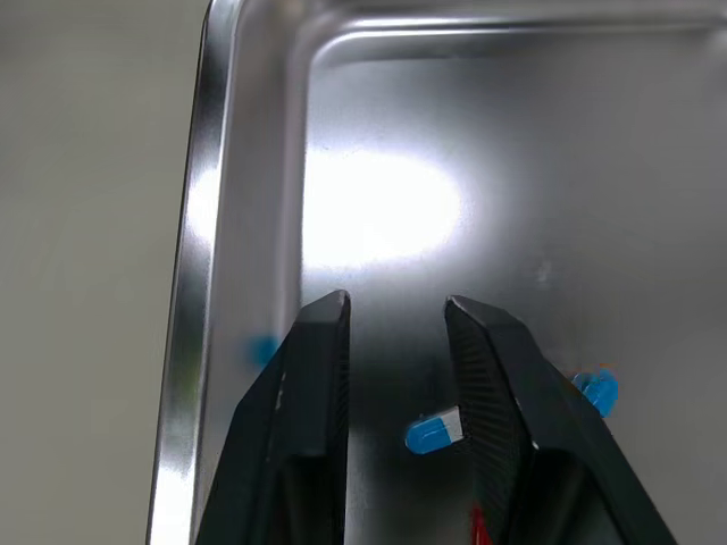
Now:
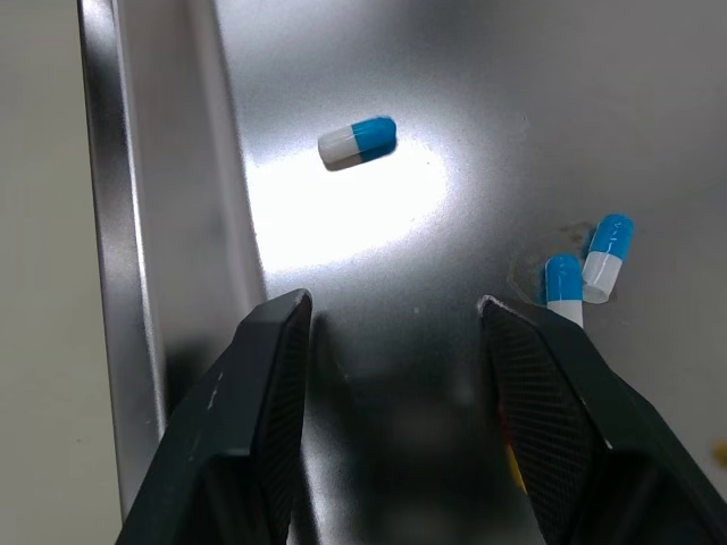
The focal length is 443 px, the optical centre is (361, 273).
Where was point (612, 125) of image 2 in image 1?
[623, 292]
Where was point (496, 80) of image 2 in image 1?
[534, 226]
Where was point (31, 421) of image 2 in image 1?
[67, 432]
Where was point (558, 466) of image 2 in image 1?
on the gripper
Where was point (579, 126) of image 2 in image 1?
[595, 286]
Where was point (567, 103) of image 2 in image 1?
[589, 263]
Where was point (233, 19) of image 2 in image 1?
[318, 112]
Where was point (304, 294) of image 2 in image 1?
on the gripper
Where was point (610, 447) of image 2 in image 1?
on the gripper
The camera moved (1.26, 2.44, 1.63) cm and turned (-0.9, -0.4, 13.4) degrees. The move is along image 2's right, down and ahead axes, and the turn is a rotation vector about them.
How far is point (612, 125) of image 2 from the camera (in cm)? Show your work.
Same point in image 1: (623, 292)
Lens distortion: small
Corrected for the turn = (623, 292) rotated by (0.9, 0.4, -13.4) degrees = (624, 223)
Parallax in y = 223 − 125 = 98 px
Pixels from centre = 223 − 273 = -50 px
Depth = (focal length × move down − pixels from centre × move ahead) ÷ parallax = (443 × 2.44 − (-50) × 1.63) ÷ 98 = (1080.92 − (-81.5)) ÷ 98 = 1162.42 ÷ 98 = 11.9 cm
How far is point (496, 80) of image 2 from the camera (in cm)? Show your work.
Same point in image 1: (534, 226)
Lens distortion: small
Corrected for the turn = (534, 226) rotated by (0.9, 0.4, -13.4) degrees = (521, 179)
Parallax in y = 179 − 80 = 99 px
Pixels from centre = 179 − 273 = -94 px
Depth = (focal length × move down − pixels from centre × move ahead) ÷ parallax = (443 × 2.44 − (-94) × 1.63) ÷ 99 = (1080.92 − (-153.22)) ÷ 99 = 1234.14 ÷ 99 = 12.5 cm
